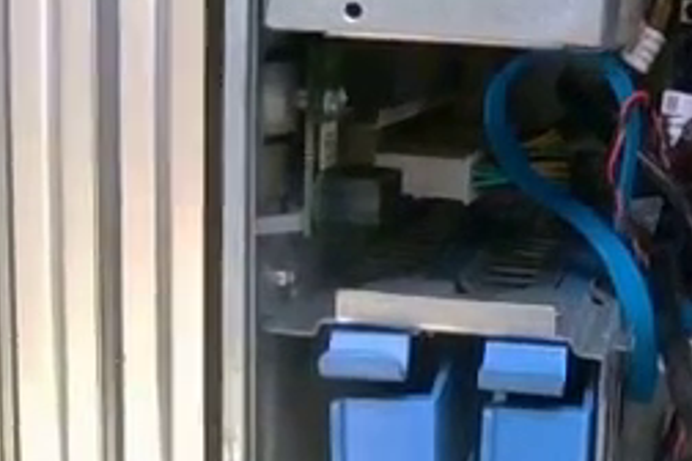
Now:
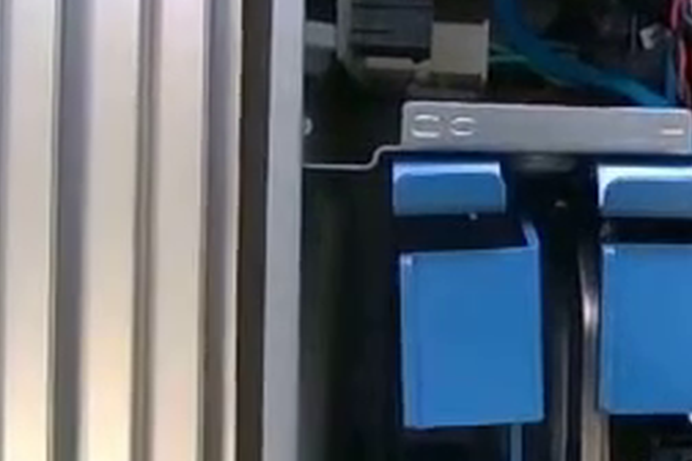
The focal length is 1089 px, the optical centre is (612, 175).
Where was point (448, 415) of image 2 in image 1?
out of view
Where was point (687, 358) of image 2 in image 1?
out of view
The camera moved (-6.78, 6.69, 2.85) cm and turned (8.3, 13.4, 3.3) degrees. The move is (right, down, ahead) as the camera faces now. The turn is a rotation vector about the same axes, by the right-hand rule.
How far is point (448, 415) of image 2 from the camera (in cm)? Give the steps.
Same point in image 1: out of view, so can't triangulate
Depth by eye ≈ 16.1 cm
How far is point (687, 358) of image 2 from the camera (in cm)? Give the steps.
Same point in image 1: out of view, so can't triangulate
Depth by eye ≈ 16.7 cm
